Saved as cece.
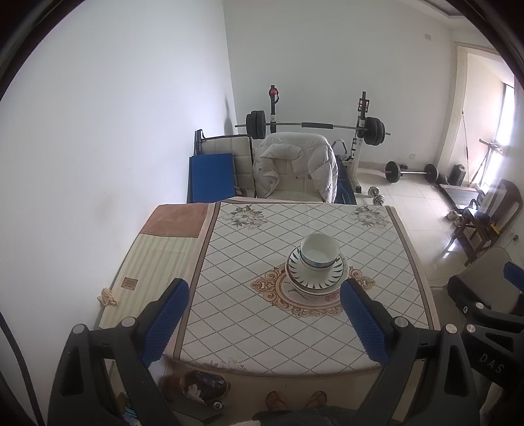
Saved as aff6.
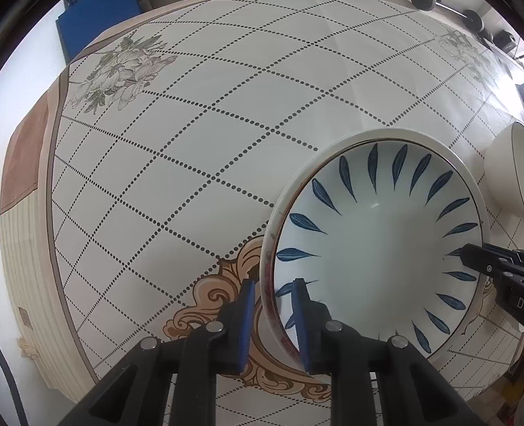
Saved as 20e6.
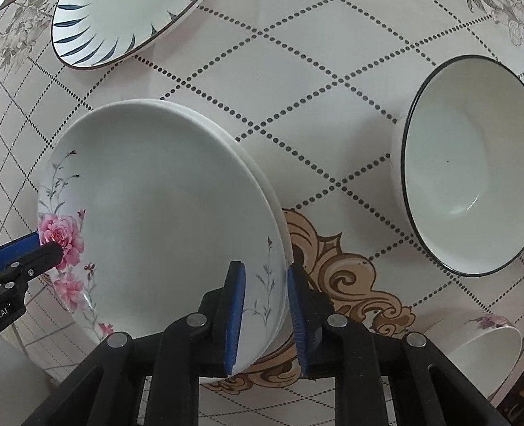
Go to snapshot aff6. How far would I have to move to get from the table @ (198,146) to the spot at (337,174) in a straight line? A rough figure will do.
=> They're about 12 cm apart.
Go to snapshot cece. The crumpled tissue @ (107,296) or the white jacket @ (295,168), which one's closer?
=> The closer one is the crumpled tissue.
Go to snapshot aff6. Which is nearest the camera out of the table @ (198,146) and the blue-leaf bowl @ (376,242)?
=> The blue-leaf bowl is in front.
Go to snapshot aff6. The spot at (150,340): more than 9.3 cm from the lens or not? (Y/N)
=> N.
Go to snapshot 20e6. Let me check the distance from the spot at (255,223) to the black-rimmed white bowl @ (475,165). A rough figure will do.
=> It comes to 16 cm.
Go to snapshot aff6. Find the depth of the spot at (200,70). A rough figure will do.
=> 18 cm from the camera.
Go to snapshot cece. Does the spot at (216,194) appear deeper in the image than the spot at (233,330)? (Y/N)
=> Y.
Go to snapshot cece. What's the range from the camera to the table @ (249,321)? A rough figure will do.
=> Maybe 53 cm.
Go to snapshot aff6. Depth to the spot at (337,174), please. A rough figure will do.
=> Close to 13 cm.
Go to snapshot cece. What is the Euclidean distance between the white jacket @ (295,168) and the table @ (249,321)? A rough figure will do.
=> The distance is about 105 cm.
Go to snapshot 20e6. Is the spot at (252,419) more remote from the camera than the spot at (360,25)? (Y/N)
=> Y.
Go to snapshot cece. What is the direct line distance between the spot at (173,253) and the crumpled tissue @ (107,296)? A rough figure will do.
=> I'd say 33 cm.
